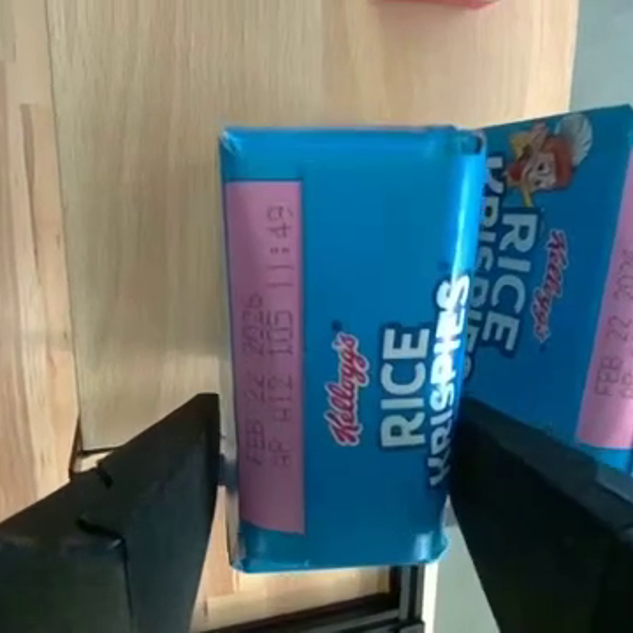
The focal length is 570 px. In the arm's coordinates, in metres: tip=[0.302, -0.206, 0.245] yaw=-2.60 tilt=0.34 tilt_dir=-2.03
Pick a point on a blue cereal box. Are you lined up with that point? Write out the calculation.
Blue cereal box: pixel (350, 201)
Where the gripper would land: (335, 414)
Gap right in the picture ≈ -0.008 m, after correcting for the viewing angle (in raw pixels, the point is right of the landing spot)
Gap up in the picture ≈ 0.040 m
Picture right, in the arm's axes = (cos(yaw), sin(yaw)) = (cos(-2.60), sin(-2.60)) = (-0.857, -0.516)
Picture up, in the arm's axes = (-sin(yaw), cos(yaw)) = (0.516, -0.857)
Move = gap right * picture right + gap up * picture up = -0.008 * (-0.857, -0.516) + 0.040 * (0.516, -0.857) = (0.027, -0.030) m
New position = tip + move = (0.302, -0.206) + (0.027, -0.030) = (0.329, -0.236) m
Length of the move = sqrt(0.027^2 + (-0.030)^2) = 0.040 m
Lined up (within 0.02 m)? 0.040 >= 0.02, so no
